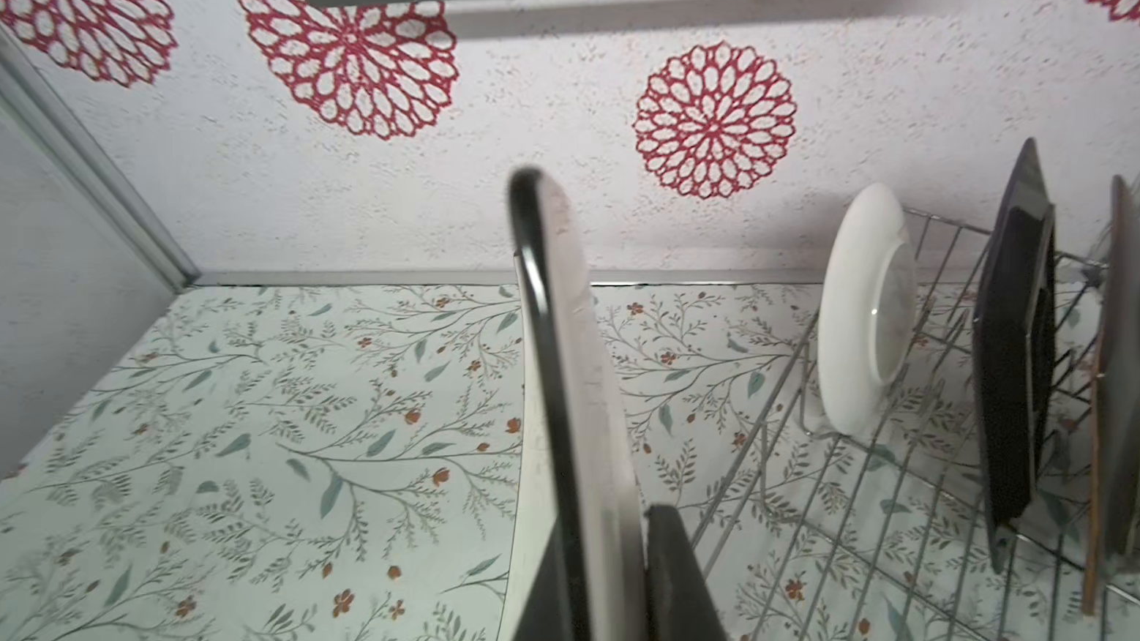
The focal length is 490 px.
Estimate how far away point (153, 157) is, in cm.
59.1
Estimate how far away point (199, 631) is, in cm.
37.3
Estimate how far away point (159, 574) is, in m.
0.404
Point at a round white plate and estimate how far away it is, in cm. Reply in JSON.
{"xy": [868, 289], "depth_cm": 36.2}
